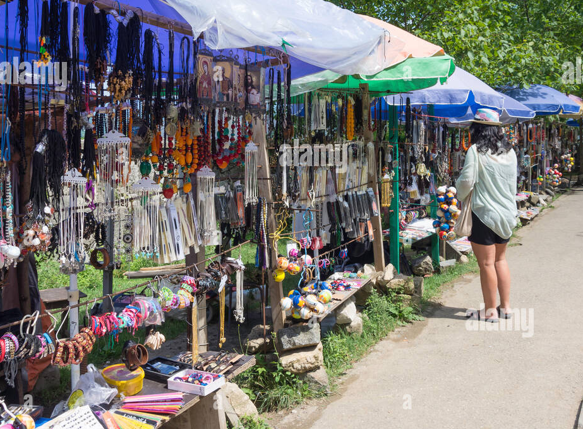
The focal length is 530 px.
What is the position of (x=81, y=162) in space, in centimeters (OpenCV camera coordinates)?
(-127, -32, 325)

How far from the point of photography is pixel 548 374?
4.49 meters

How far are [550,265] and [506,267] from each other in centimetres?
302

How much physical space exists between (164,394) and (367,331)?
2754 mm

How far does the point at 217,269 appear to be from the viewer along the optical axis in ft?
13.8

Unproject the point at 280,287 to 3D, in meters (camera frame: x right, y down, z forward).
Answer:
(-0.09, 0.62, 4.61)

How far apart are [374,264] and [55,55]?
451 cm

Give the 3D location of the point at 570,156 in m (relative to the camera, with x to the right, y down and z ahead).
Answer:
(10.26, -2.13, 19.03)

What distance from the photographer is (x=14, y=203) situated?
3.57m

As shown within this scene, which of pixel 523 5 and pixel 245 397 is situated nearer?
pixel 245 397

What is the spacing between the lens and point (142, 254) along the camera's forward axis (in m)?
3.67

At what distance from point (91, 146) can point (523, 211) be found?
10642 millimetres

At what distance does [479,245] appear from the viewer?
555 cm

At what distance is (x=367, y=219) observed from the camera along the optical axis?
5.99m

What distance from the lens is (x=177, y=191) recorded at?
3745 mm

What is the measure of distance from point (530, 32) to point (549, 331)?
37.4 feet

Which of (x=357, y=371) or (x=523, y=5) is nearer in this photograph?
(x=357, y=371)

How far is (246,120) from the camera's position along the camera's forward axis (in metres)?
4.09

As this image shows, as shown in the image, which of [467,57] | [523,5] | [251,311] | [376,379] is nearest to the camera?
[376,379]

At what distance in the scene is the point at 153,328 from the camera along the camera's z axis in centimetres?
366

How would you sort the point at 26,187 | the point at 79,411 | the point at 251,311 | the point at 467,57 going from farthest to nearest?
the point at 467,57 → the point at 251,311 → the point at 26,187 → the point at 79,411

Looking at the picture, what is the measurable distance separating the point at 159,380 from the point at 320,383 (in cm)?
146

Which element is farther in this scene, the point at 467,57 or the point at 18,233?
the point at 467,57
